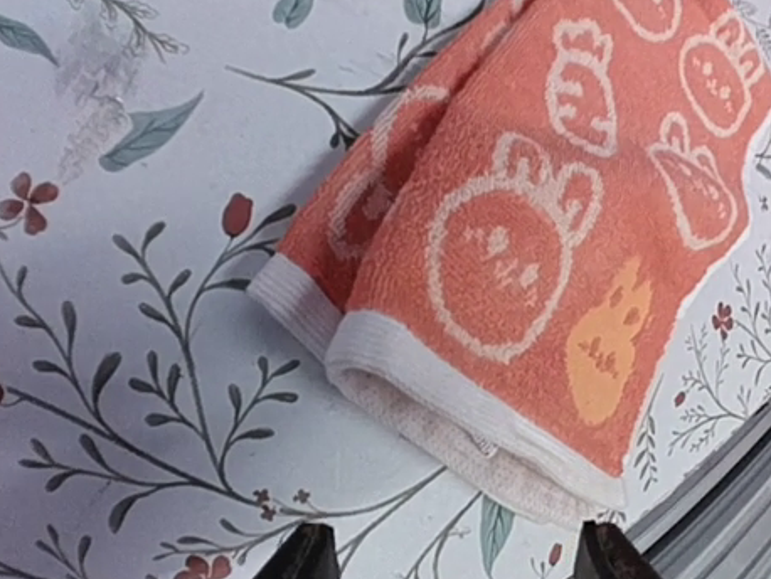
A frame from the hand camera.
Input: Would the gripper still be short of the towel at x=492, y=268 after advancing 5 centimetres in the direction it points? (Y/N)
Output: Y
